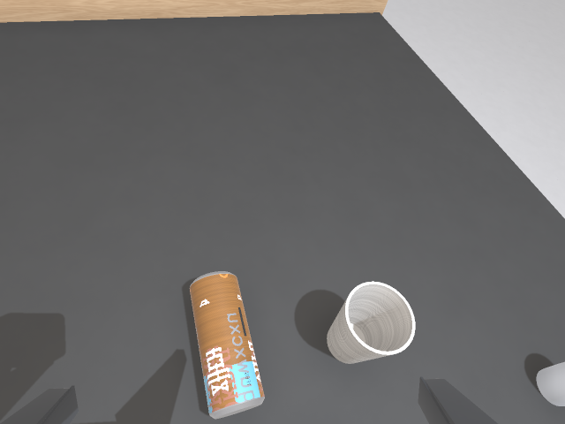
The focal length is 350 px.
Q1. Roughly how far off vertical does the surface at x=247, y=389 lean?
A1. 69 deg.

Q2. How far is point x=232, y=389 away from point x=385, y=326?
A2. 0.170 m.

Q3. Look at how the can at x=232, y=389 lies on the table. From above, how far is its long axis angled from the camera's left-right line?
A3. 74 deg.

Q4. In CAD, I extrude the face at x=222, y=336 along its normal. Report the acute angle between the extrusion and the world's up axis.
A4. 7 deg.

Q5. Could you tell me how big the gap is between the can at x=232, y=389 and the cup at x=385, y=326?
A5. 0.085 m.

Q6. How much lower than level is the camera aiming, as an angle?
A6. 55 deg.

